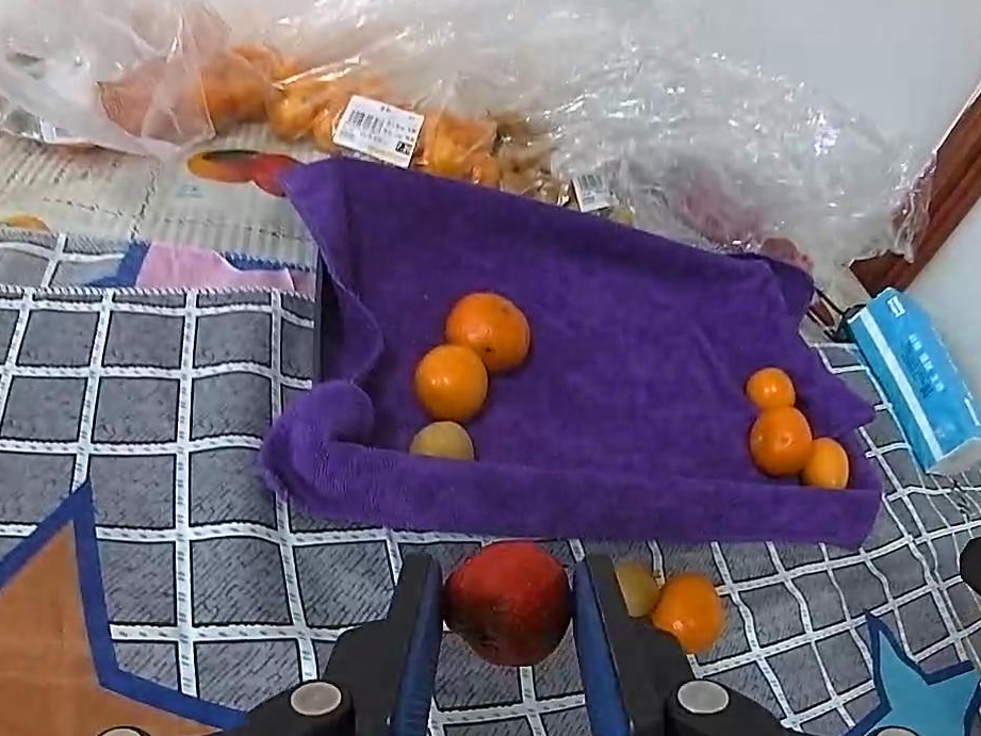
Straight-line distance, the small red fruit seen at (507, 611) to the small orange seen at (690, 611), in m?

approx 0.170m

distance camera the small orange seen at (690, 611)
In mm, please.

About 258mm from the camera.

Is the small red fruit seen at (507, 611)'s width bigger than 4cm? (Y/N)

N.

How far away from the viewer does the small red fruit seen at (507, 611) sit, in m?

I'd say 0.115m.

